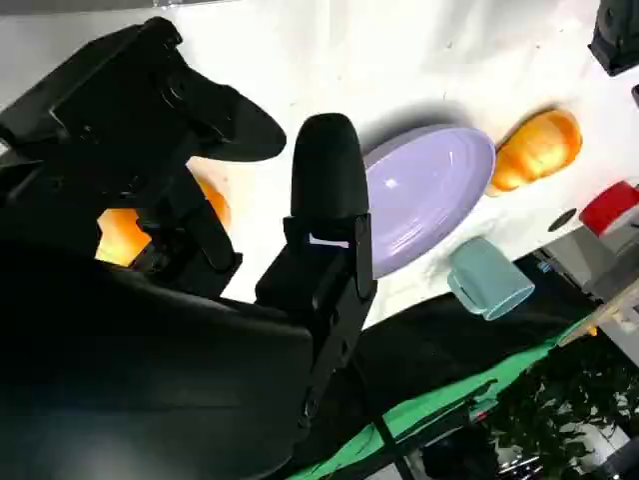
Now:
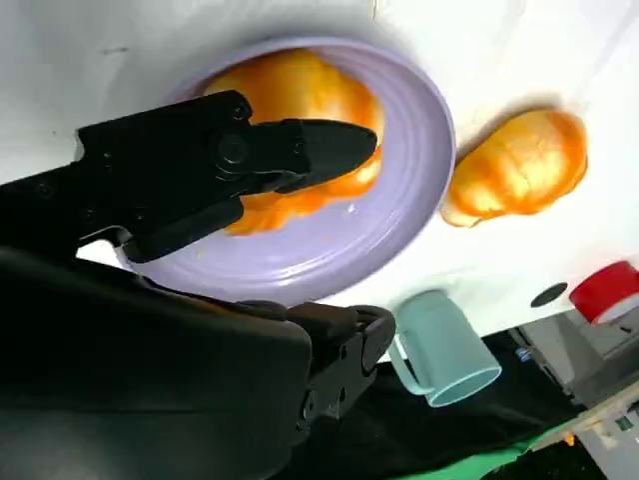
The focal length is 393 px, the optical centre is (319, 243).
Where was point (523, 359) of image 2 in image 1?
[545, 270]
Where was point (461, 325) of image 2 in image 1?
[500, 259]
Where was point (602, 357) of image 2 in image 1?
[616, 254]
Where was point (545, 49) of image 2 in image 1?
[546, 79]
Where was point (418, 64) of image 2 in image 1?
[468, 113]
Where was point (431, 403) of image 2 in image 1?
[487, 318]
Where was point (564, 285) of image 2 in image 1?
[574, 210]
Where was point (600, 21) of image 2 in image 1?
[580, 54]
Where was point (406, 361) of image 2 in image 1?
[463, 291]
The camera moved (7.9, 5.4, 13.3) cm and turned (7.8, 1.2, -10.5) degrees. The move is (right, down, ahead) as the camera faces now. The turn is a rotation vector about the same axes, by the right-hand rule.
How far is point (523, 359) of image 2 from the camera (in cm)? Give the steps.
In image 1: (545, 270)
Lens distortion: small
Without the rotation = (545, 270) rotated by (-7.8, -1.2, 10.5) degrees = (526, 365)
Shift in y = 365 - 359 = 6 px, too small to triangulate
Estimated depth ≈ 99.9 cm
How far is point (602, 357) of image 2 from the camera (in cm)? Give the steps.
In image 1: (616, 254)
Lens distortion: small
Without the rotation = (616, 254) rotated by (-7.8, -1.2, 10.5) degrees = (598, 361)
Shift in x = 598 - 602 = -4 px, too small to triangulate
Estimated depth ≈ 179.1 cm
